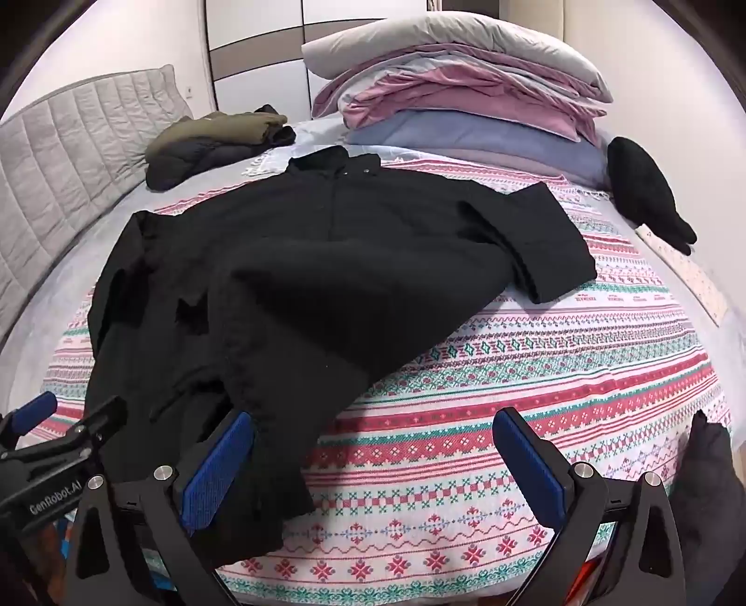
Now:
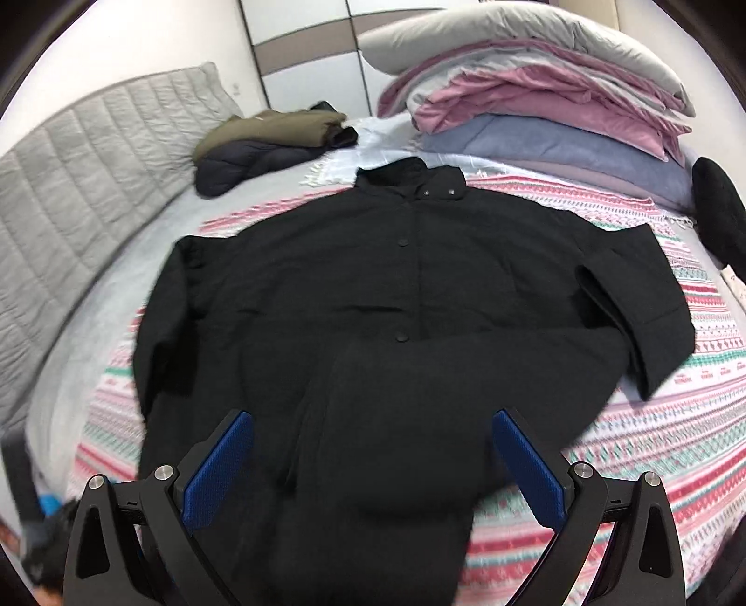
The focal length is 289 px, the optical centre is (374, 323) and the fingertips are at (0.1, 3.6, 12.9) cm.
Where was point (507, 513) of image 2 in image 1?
[408, 391]
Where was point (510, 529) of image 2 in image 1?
[413, 405]
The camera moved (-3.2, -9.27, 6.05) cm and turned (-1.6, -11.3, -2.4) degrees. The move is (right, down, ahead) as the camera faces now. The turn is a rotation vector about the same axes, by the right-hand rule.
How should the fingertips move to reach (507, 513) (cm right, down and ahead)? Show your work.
Same point in image 1: (408, 391)
Lens distortion: too large to triangulate
Depth ≈ 16.6 cm
Right of the camera ≈ 10.1 cm
Down from the camera ≈ 14.4 cm
From the fingertips = (right, down, depth) - fingertips = (10.1, 14.4, 16.6) - (0.1, 3.6, 12.9) = (10.0, 10.8, 3.7) cm
Would closing now pinch that exact spot? no
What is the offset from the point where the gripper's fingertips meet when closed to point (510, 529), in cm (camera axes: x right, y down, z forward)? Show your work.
Same point in image 1: (413, 405)
Lens distortion: too large to triangulate
Depth ≈ 15.8 cm
Right of the camera ≈ 10.3 cm
Down from the camera ≈ 15.6 cm
From the fingertips = (right, down, depth) - fingertips = (10.3, 15.6, 15.8) - (0.1, 3.6, 12.9) = (10.2, 12.0, 2.9) cm
Would closing now pinch that exact spot? no
